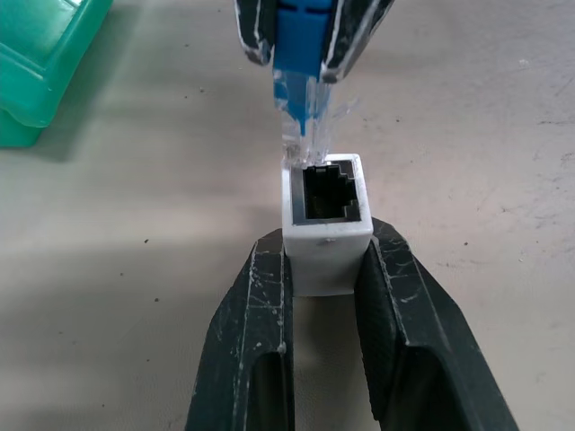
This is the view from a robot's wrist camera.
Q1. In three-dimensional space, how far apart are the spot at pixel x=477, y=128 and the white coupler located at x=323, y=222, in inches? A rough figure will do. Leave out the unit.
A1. 3

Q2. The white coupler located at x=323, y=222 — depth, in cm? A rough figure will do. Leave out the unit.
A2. 7

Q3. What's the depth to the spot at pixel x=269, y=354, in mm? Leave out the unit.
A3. 58

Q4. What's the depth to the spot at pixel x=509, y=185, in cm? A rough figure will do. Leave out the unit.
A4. 11

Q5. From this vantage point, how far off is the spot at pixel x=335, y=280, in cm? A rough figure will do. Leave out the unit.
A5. 9

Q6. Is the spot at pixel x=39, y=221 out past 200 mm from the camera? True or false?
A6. false

